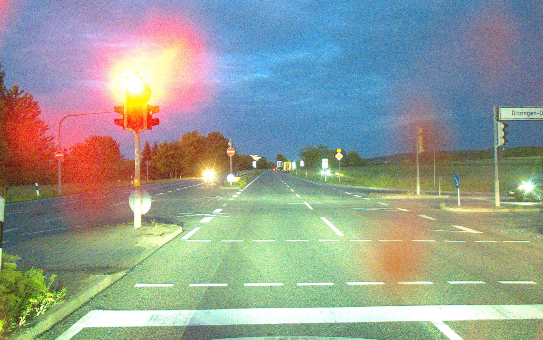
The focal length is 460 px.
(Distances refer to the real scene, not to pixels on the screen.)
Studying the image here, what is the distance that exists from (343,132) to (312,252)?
38174 mm

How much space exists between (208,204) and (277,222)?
24.0ft

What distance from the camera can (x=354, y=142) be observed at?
45.7 m

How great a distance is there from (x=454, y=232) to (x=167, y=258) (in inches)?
286

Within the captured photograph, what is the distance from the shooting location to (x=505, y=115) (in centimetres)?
1775

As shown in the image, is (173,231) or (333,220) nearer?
(173,231)

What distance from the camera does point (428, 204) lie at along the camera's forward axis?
2024 cm

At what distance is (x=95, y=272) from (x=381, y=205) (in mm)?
15357

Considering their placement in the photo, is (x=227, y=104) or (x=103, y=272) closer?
(x=103, y=272)

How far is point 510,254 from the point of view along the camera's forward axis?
842 centimetres

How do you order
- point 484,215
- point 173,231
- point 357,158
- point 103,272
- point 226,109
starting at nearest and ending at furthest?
point 103,272, point 173,231, point 484,215, point 226,109, point 357,158

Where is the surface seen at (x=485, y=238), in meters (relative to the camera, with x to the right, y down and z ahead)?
(4.79, 1.55, 10.44)

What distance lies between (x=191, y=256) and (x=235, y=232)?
3114 mm

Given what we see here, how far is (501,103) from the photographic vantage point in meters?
17.7

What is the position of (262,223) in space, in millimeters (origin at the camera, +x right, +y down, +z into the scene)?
(-377, 1523, 12951)

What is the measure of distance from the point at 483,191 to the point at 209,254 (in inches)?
1054

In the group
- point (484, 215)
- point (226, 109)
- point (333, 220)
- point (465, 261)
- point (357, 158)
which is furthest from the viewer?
point (357, 158)

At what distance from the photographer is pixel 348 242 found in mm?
9512

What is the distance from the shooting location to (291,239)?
10.1 m

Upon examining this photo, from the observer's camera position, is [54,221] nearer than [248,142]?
Yes

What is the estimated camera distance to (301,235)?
1062 cm

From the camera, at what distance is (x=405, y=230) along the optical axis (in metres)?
11.5

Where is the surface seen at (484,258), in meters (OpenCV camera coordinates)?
(3.68, 1.53, 8.06)
